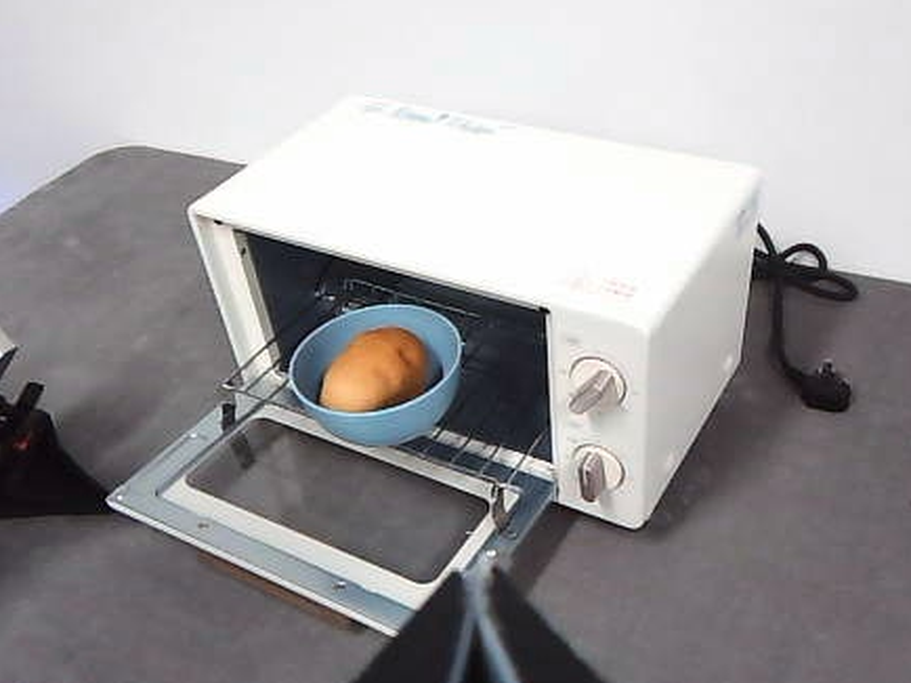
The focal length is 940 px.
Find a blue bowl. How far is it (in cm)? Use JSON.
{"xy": [385, 427], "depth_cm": 64.1}
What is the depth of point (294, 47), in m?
1.023
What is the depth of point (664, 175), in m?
0.663
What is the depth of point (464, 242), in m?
0.620
